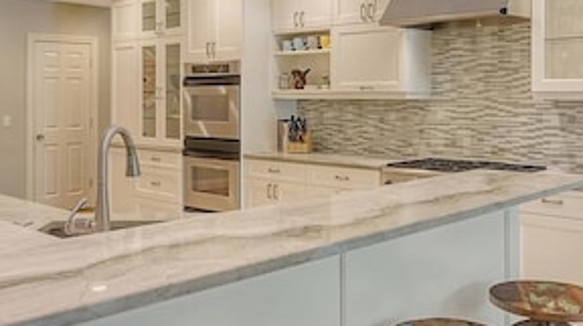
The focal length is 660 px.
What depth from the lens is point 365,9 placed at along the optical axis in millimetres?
4506

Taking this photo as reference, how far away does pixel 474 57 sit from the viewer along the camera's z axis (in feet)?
14.3

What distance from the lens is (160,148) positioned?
5767mm

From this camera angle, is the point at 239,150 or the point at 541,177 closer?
the point at 541,177

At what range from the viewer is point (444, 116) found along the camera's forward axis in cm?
454

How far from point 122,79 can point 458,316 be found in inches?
182

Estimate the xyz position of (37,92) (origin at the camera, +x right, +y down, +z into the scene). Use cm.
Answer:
(-272, -77, 696)

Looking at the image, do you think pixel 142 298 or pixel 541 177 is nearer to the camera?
pixel 142 298

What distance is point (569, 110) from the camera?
156 inches

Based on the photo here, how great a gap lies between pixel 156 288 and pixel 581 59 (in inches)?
127

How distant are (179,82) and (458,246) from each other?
12.5ft

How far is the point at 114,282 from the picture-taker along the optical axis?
1.13 meters

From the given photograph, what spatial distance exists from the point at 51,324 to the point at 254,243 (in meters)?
0.51

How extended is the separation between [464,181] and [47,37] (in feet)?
19.1

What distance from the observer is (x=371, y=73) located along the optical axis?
14.9 feet

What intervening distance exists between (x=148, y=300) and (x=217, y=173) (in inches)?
165

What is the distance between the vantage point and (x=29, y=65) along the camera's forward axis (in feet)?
22.6

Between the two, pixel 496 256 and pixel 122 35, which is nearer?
pixel 496 256

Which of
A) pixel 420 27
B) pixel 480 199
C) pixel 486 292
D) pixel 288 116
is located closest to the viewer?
pixel 480 199

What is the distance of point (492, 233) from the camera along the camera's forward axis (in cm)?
243

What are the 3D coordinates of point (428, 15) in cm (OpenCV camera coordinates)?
(84, -92, 398)

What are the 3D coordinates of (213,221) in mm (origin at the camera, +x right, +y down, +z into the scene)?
(-193, 141, 1646)

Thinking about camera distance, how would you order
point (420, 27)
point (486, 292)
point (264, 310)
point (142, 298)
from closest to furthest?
point (142, 298) < point (264, 310) < point (486, 292) < point (420, 27)
